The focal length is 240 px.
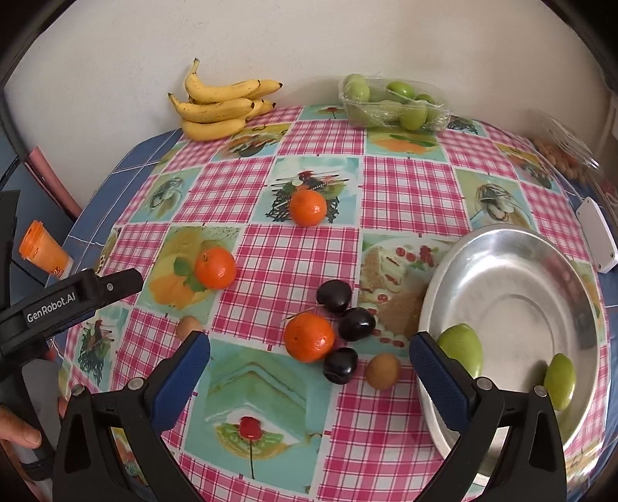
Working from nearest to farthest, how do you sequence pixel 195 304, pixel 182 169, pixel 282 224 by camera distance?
pixel 195 304, pixel 282 224, pixel 182 169

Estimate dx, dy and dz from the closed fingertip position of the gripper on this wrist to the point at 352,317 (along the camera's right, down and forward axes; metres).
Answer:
(0.030, 0.000, 0.034)

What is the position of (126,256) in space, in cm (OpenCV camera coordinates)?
(-26.6, -1.4, 27.3)

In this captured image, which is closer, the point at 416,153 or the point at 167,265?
the point at 167,265

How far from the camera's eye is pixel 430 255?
20.1 cm

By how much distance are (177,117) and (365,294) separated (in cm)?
62.8

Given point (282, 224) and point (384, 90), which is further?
point (384, 90)

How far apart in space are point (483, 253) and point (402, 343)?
0.114 metres

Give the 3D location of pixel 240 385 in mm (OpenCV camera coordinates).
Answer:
(-55, 98, 170)

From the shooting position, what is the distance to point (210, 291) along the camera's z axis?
0.221 meters

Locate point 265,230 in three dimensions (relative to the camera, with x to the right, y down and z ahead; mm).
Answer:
(-45, -37, 248)

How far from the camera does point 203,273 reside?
197 mm

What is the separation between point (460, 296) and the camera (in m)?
0.174

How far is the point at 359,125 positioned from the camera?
1.041 ft

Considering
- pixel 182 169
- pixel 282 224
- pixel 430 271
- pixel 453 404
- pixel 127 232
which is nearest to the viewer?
pixel 453 404

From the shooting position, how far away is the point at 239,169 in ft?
1.023

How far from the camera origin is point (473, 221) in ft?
0.697

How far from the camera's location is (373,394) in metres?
0.153

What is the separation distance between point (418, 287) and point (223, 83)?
0.530 meters

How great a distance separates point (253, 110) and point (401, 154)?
28.5 centimetres

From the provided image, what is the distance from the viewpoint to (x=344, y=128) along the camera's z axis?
1.105 feet

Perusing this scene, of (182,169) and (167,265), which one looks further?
(182,169)

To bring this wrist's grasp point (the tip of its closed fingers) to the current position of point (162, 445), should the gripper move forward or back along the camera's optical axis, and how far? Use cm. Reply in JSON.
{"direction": "back", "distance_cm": 9.0}

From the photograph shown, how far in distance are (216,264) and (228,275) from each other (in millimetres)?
15

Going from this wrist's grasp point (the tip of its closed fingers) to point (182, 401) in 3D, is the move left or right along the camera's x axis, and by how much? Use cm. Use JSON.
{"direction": "left", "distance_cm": 4.9}

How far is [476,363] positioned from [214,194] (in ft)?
1.116

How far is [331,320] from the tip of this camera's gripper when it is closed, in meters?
0.063
